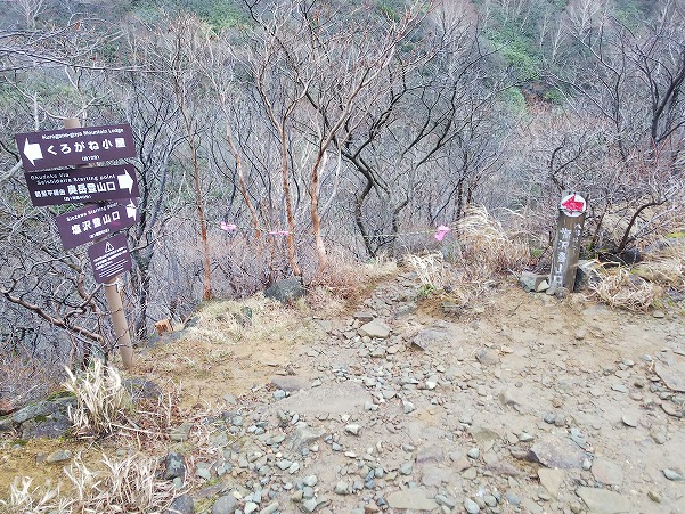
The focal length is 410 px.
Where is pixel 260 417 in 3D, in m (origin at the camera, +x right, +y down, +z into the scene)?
(-0.64, 1.26, 3.20)

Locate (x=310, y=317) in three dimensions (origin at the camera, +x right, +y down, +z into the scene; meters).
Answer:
(-0.38, 0.71, 4.84)

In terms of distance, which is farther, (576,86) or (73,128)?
(576,86)

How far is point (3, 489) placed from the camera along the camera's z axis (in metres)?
2.44

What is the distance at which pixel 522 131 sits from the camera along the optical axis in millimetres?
12050

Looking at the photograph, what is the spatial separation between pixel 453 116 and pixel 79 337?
7.43 m

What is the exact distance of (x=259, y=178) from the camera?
10.4 m

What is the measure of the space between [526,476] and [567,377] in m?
1.23

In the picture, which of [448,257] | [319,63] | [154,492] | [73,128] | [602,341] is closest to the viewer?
[154,492]

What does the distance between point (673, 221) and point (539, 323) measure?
2.48 metres

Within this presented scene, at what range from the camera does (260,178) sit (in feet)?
33.7

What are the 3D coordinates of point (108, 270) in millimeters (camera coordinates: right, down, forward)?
(-1894, 111, 3305)

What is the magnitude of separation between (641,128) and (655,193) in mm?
4362

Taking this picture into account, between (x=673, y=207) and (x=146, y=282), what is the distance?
8256 mm

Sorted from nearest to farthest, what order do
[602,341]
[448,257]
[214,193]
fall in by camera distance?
[602,341] < [448,257] < [214,193]

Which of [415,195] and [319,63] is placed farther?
[415,195]

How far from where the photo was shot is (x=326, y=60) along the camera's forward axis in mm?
4972

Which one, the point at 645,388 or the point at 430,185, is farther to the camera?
the point at 430,185

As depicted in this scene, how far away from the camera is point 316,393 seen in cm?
350

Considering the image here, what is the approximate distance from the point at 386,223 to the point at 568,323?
260 inches

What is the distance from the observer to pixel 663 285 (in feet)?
14.8

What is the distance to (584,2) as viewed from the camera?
19199 millimetres

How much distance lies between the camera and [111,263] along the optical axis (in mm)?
3329
